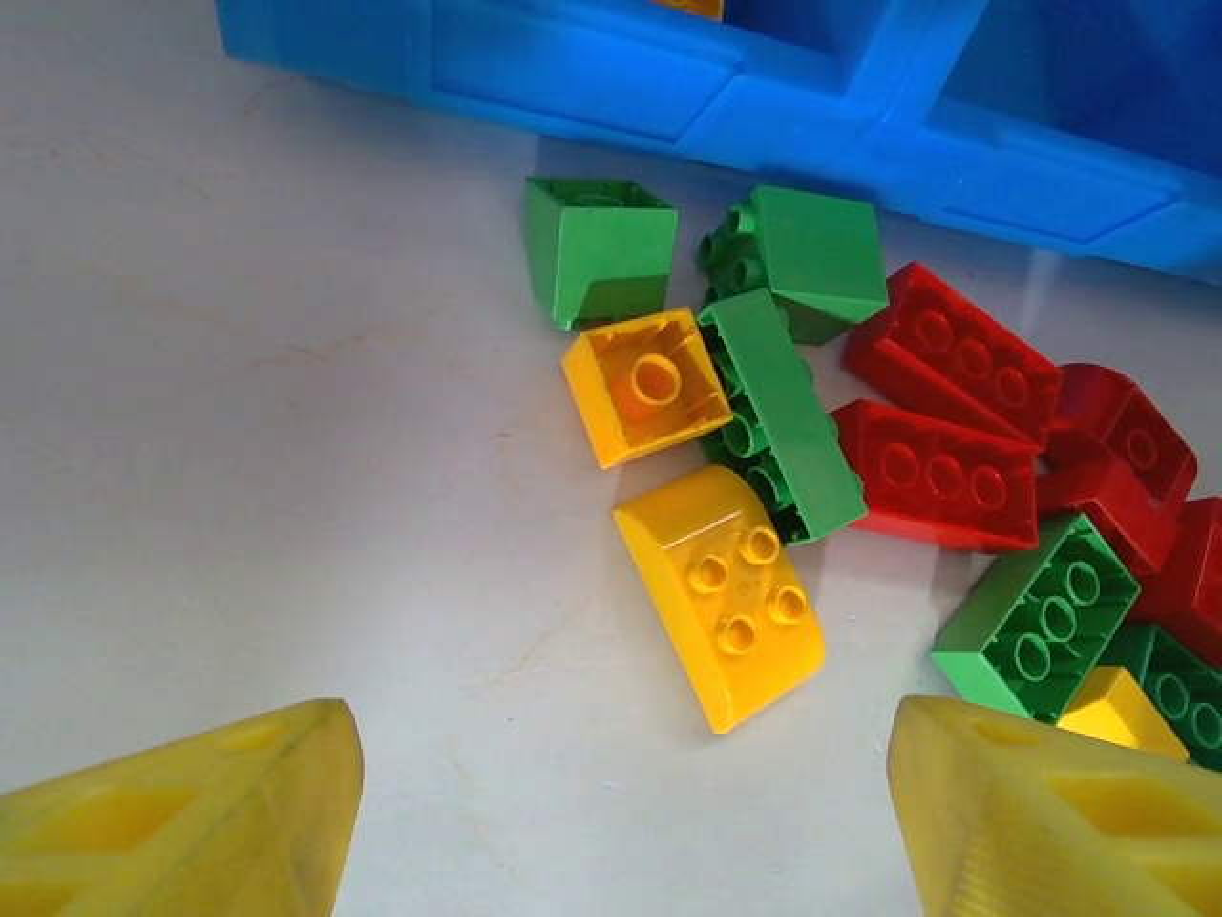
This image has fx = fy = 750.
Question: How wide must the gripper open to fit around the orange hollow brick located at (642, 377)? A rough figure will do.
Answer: ~36 millimeters

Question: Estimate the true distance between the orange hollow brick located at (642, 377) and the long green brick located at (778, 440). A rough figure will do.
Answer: ~37 millimeters

